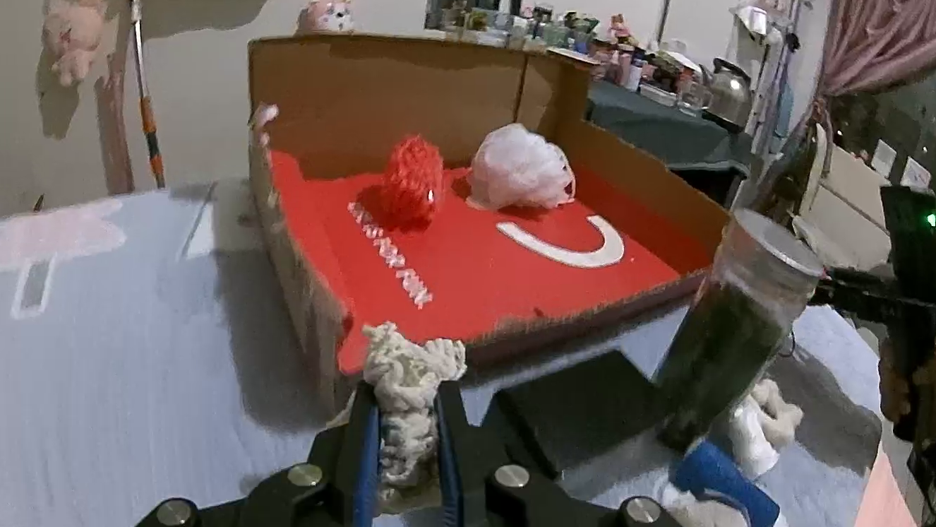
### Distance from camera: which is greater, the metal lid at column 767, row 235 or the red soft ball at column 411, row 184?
Measured from the camera, the farther of the metal lid at column 767, row 235 and the red soft ball at column 411, row 184 is the red soft ball.

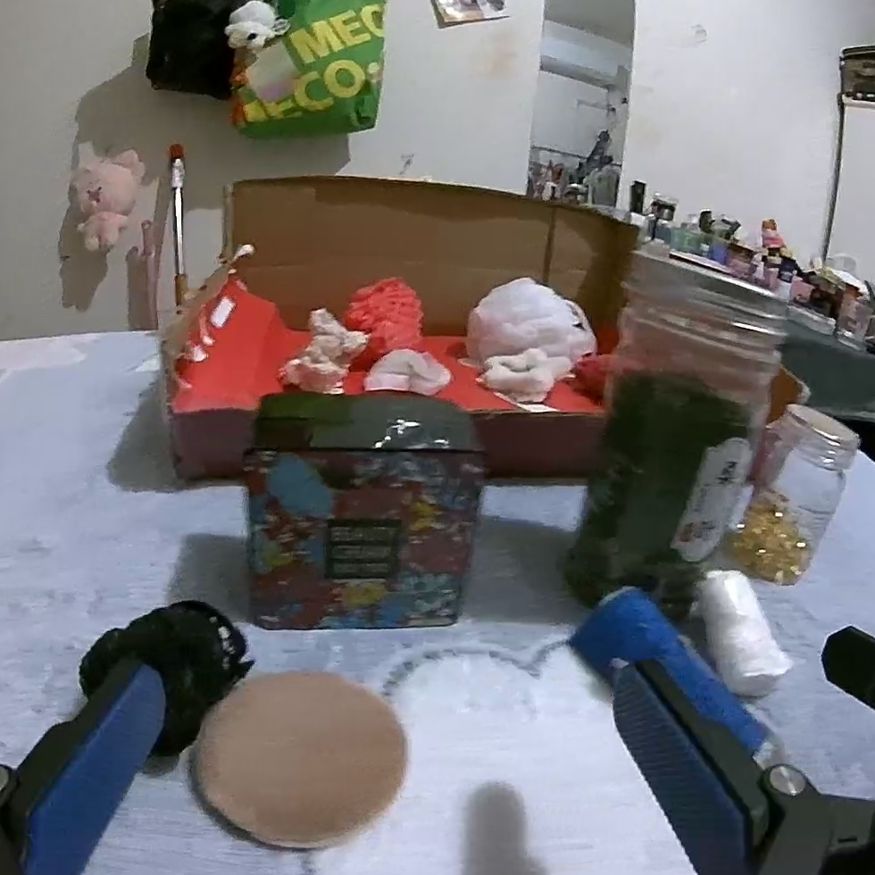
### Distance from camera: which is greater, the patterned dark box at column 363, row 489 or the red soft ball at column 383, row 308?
Measured from the camera, the farther of the patterned dark box at column 363, row 489 and the red soft ball at column 383, row 308 is the red soft ball.

